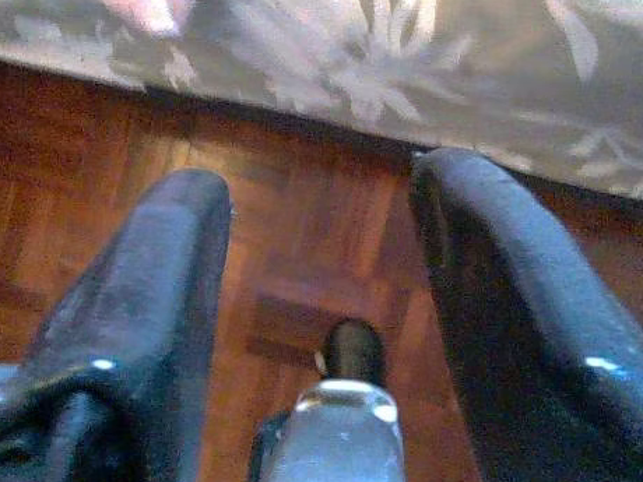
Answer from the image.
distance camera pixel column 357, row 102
Depth: 46.3 cm.
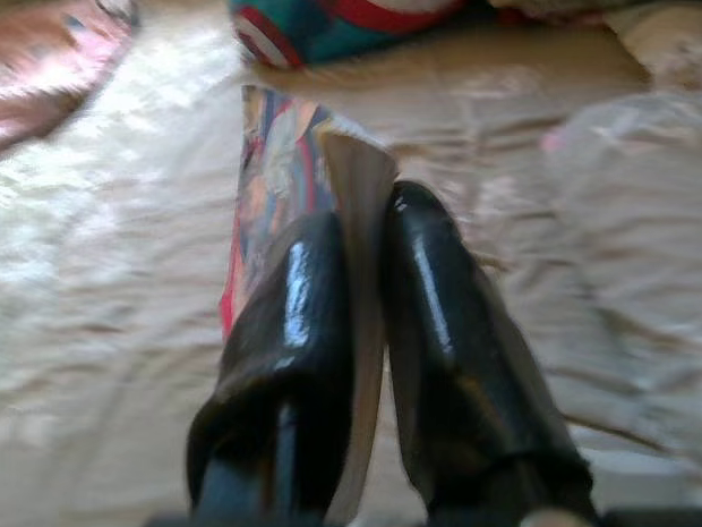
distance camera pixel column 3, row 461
Depth: 42.5 cm.
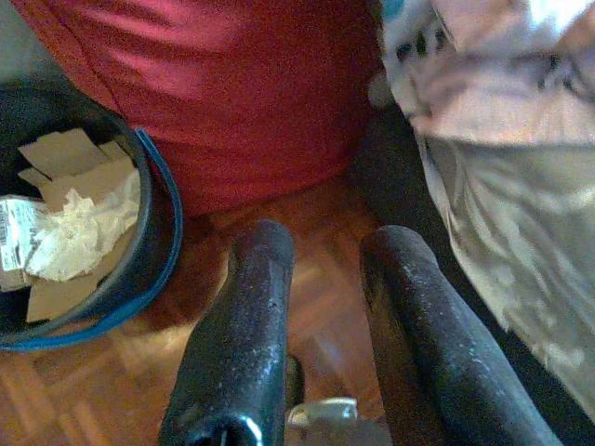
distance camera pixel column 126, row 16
Depth: 29.3 cm.
